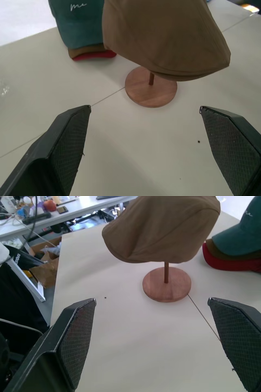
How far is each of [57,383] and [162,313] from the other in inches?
14.30

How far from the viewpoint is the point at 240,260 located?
45.7 cm

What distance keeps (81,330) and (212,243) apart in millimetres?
558

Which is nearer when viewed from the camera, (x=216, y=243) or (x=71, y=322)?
(x=71, y=322)

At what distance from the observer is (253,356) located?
66 mm

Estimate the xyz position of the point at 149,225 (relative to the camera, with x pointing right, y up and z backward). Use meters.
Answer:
(0.038, 0.125, -0.293)

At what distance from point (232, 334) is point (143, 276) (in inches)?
17.33

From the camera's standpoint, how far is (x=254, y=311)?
0.234 feet

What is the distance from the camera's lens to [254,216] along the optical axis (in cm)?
41.4

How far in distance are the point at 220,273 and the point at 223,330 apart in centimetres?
44.8

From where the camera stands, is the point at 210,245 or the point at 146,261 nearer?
the point at 146,261

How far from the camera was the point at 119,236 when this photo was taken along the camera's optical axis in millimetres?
321

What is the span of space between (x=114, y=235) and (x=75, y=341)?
292 mm

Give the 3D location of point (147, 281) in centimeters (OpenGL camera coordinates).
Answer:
(5.7, 3.5, -48.2)

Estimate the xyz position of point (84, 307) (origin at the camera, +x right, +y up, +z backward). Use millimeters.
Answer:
(-22, -7, -80)

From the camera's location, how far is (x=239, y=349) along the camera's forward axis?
7.4 cm

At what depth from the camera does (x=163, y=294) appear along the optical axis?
17.31 inches

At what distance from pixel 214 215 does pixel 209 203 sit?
0.02 metres

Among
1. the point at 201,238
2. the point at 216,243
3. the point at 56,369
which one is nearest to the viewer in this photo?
the point at 56,369

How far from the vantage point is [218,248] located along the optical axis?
0.49 meters

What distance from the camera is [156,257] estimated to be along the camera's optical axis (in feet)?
1.03

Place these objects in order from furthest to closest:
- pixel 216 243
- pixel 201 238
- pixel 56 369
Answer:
1. pixel 216 243
2. pixel 201 238
3. pixel 56 369

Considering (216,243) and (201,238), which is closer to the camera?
(201,238)
